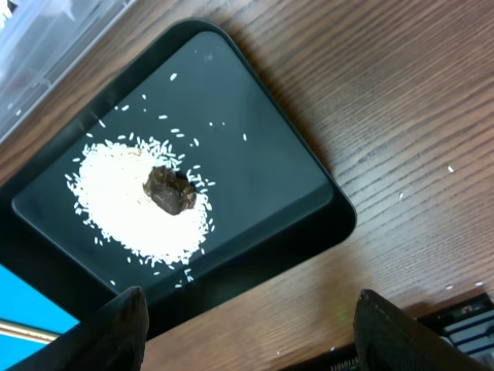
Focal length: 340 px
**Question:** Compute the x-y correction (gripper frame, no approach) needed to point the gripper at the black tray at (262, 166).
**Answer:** Go 1.0 cm to the right and 2.7 cm down.

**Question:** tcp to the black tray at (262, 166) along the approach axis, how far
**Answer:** 17.8 cm.

